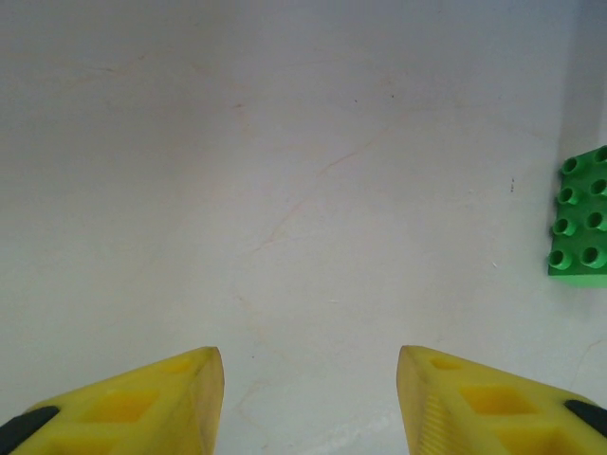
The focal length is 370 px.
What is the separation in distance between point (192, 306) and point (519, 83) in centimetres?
19.4

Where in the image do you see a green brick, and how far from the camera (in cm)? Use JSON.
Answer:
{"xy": [580, 228], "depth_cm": 16.8}

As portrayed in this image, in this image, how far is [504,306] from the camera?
0.17m

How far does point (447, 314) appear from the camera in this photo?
16.3 centimetres

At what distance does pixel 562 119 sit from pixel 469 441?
202 millimetres

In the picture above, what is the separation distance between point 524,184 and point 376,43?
0.329 feet

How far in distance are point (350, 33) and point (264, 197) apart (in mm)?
90

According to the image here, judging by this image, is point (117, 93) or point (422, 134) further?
point (422, 134)

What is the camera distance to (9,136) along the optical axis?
0.13m

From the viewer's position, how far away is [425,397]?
73 millimetres

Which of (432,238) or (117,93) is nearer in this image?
(117,93)

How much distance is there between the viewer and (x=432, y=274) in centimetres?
16.4

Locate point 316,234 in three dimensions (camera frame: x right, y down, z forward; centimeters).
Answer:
(0.5, 0.3, 15.5)

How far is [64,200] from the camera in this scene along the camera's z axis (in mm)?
134

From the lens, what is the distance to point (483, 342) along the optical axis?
165 millimetres

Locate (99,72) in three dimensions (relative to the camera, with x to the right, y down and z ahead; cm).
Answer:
(-8.0, -6.0, 14.4)

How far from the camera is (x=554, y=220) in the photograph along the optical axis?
0.606 ft

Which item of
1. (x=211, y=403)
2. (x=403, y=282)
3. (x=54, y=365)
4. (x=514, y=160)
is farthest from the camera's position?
(x=514, y=160)
